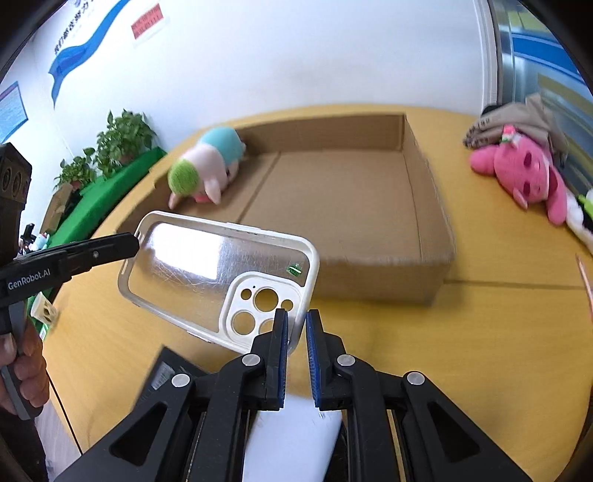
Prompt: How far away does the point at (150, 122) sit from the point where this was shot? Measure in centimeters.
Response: Close to 94.2 cm.

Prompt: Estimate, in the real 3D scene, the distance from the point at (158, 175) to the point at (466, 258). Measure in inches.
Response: About 32.1 in, straight-line.

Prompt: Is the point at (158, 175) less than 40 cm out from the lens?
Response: no

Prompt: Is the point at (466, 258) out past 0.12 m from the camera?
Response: yes

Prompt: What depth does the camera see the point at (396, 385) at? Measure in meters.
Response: Its depth is about 0.066 m.

